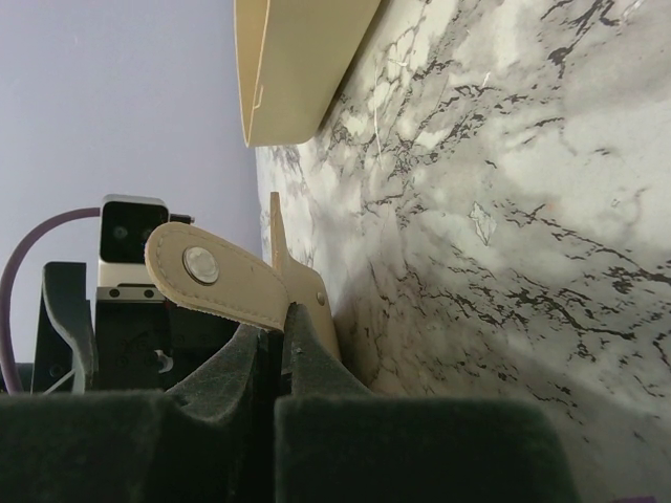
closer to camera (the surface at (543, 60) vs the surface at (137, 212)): surface at (543, 60)
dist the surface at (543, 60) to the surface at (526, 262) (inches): 1.7
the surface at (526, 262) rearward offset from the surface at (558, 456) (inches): 2.8
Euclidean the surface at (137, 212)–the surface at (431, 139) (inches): 8.2
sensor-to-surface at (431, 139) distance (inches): 5.6
